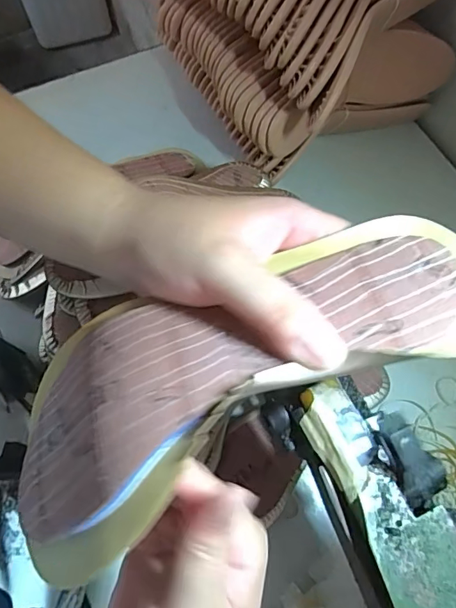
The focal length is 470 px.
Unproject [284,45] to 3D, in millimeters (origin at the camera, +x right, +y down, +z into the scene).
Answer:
(43, -196, 350)

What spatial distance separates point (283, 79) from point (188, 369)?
279mm

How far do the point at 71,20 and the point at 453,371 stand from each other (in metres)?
1.723

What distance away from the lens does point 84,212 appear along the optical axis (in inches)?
8.69

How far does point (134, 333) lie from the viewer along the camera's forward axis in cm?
20.7

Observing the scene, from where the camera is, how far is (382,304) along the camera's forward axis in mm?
188

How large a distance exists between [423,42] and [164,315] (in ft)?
1.342

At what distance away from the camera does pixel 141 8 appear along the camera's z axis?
1.412 m

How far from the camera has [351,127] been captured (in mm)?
533

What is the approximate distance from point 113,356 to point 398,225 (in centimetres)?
13.6

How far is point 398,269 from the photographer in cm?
19.3

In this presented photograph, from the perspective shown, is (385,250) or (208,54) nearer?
(385,250)

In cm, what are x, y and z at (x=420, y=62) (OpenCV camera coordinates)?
(19.2, -24.1, 45.9)

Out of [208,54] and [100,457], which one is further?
[208,54]

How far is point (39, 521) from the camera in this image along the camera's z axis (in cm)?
20.8

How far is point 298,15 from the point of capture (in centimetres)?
34.0

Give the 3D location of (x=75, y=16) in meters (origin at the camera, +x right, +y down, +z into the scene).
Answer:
(-0.520, -0.976, 1.587)

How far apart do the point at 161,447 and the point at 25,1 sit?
186.3cm

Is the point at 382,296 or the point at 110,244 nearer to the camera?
the point at 382,296

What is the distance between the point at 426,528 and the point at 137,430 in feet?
0.493

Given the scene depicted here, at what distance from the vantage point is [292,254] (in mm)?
210

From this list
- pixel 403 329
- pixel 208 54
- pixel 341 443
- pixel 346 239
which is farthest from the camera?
pixel 208 54

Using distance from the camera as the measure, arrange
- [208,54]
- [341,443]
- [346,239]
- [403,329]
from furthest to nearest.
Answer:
[208,54]
[341,443]
[346,239]
[403,329]
